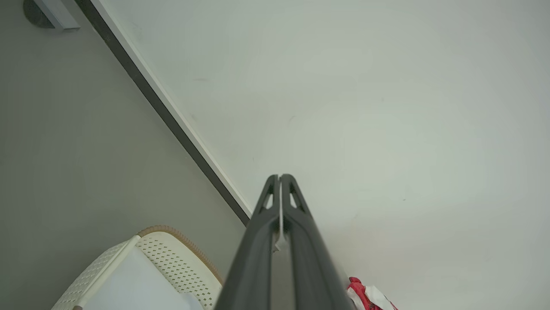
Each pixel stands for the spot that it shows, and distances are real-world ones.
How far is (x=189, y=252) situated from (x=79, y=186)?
0.862 feet

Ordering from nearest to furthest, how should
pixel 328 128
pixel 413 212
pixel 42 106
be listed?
pixel 42 106 < pixel 328 128 < pixel 413 212

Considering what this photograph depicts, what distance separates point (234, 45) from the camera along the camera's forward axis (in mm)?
525

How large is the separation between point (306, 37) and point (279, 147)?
306mm

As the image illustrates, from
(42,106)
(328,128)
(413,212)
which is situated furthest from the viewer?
(413,212)

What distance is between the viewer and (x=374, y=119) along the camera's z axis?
1.863ft

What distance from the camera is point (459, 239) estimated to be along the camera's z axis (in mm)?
732

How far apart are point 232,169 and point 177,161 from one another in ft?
0.587

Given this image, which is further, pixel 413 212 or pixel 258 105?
pixel 413 212

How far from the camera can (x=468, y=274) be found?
813 mm

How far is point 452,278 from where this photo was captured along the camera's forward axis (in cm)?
84.5

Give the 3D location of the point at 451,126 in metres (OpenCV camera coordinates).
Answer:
(0.467, -0.098, 0.543)

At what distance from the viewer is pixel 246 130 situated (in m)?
0.644

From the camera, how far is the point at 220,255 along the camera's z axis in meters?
0.697

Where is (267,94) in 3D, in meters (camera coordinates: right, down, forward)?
(-0.022, -0.192, 0.576)

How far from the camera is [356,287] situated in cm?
64.0

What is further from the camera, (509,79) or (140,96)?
(140,96)

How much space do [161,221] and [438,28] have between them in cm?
80.3

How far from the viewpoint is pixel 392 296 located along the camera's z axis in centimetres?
97.4

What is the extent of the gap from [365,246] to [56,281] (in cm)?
89.0

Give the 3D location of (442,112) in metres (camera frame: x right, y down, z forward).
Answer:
(0.430, -0.132, 0.530)

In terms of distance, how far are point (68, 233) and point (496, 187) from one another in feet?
3.559

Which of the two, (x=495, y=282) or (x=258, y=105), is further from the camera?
(x=495, y=282)
